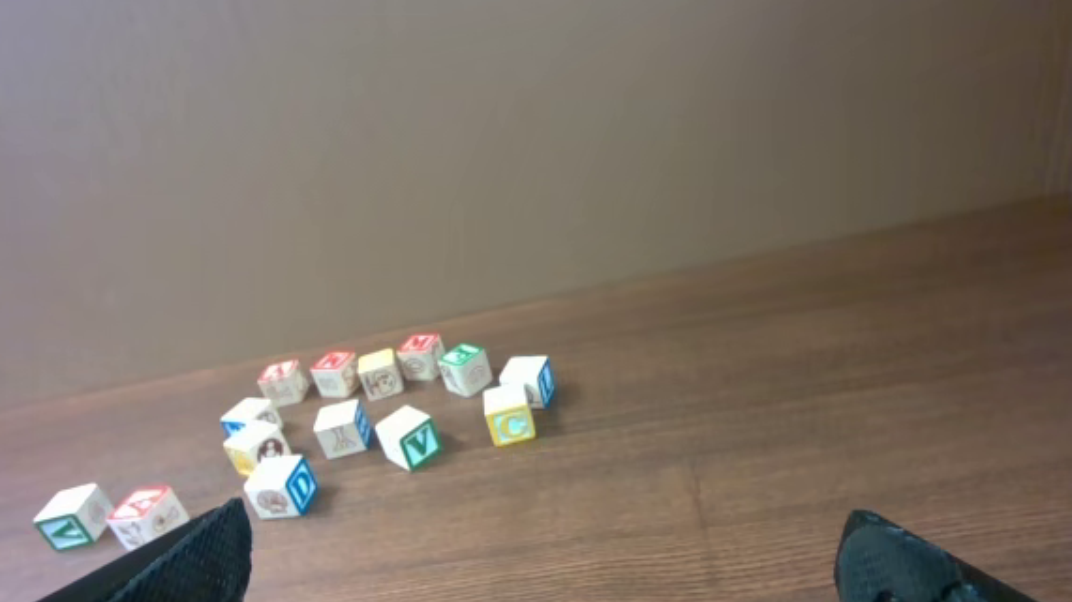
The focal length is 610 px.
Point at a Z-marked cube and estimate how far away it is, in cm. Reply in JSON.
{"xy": [72, 520], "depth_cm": 41.9}
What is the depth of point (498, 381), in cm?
50.8
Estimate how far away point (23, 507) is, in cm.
48.9
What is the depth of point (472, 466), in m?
0.413
